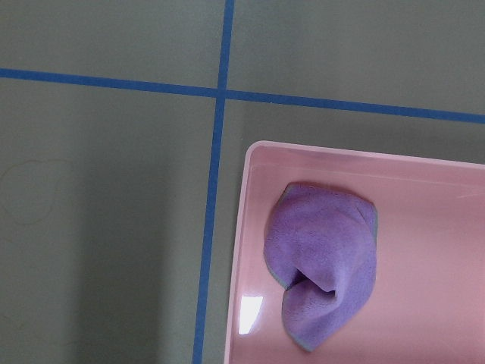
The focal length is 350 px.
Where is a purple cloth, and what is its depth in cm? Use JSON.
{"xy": [320, 230], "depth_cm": 32.8}
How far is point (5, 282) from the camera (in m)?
0.377
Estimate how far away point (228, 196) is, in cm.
38.8
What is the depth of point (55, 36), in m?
0.385
